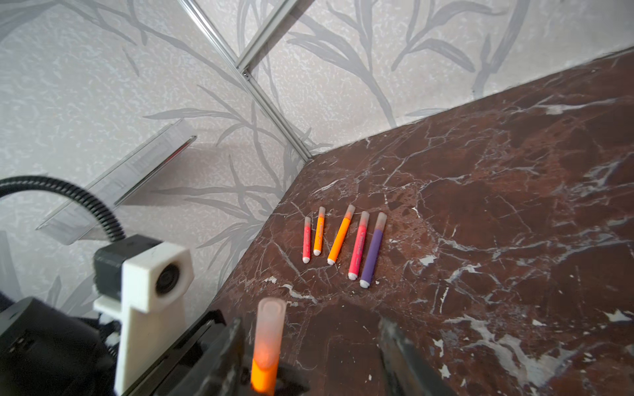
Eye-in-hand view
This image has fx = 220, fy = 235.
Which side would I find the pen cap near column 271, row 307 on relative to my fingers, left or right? left
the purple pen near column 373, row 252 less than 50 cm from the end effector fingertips Yes.
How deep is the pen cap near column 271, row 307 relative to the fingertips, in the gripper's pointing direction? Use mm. 25
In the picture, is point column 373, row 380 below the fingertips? Yes.
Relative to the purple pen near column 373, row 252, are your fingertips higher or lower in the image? Lower.
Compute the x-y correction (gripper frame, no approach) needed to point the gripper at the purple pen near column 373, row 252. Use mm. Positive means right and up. 110, -151
